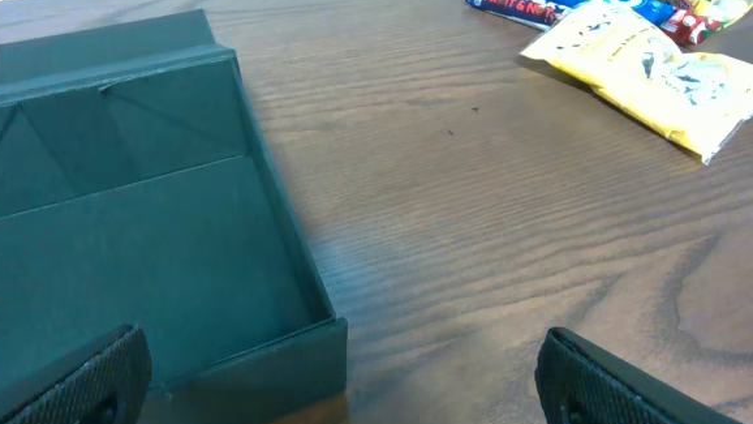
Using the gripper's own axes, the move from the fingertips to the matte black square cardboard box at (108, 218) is 0.147 m to the left, 0.058 m down and 0.165 m forward.
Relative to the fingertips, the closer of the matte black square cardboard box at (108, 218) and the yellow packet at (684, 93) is the matte black square cardboard box.
